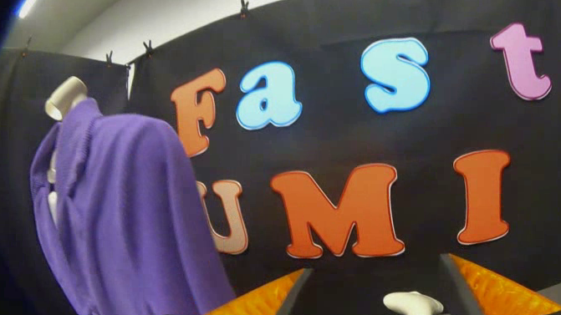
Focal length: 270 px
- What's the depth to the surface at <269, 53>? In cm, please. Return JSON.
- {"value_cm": 84.2}
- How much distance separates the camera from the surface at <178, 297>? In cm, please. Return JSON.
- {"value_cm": 17.3}
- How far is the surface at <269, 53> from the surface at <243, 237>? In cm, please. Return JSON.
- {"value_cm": 68.9}
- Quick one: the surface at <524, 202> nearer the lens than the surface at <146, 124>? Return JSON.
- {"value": false}
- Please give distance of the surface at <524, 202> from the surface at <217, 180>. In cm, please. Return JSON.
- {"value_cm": 96.4}
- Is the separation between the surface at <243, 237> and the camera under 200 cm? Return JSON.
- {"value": true}
